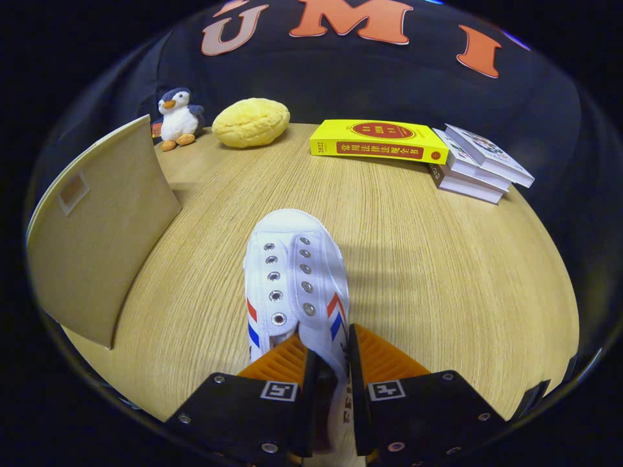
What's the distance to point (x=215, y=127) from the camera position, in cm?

35.7 cm

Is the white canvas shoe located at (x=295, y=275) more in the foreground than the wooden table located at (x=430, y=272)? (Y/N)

Y

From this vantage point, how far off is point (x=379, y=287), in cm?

19.6 cm

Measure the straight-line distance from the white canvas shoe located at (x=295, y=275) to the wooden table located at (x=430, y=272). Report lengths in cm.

16.0 cm

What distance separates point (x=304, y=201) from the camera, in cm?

29.0 cm

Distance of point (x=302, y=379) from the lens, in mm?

76 mm

